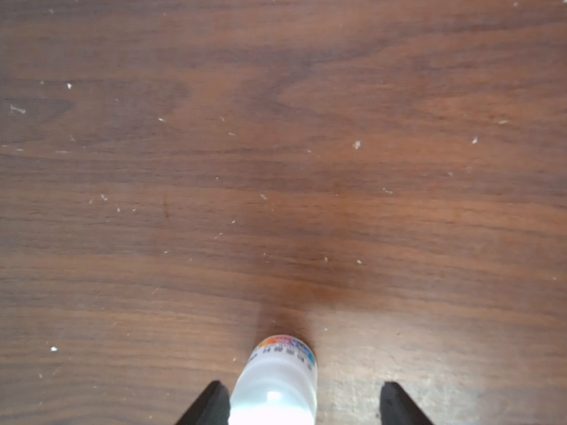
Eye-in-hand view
Measured from the camera, the white paint can seen at [274, 392] is 99 mm away.
The left-right offset of the white paint can seen at [274, 392] with respect to the end effector is 10 mm to the left.
Relative to where the jaws point in the wrist view, the white paint can seen at [274, 392] is 7 mm down.
